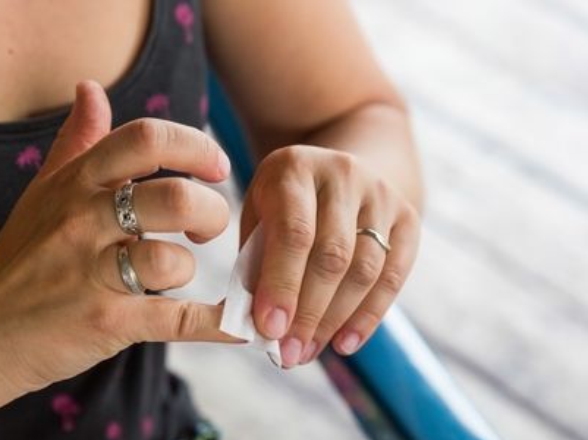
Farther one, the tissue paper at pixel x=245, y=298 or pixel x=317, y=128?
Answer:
pixel x=317, y=128
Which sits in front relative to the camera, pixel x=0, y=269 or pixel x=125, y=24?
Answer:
pixel x=0, y=269
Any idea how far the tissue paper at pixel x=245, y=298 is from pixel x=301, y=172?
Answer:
6.7 cm
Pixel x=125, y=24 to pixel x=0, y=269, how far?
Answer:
19.2 cm
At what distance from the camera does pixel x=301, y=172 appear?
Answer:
64.0 cm
